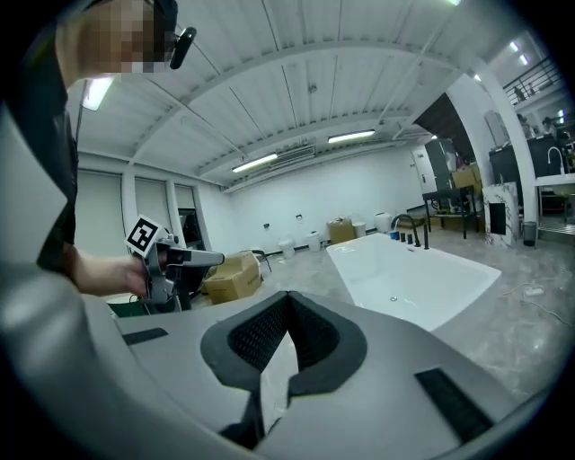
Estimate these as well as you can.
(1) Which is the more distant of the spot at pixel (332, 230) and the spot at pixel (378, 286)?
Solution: The spot at pixel (332, 230)
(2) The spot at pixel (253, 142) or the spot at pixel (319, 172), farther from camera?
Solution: The spot at pixel (319, 172)
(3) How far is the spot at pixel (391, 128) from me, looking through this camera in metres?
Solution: Roughly 2.87 m
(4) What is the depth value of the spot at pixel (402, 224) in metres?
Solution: Roughly 3.33 m
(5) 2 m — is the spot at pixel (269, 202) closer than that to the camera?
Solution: No
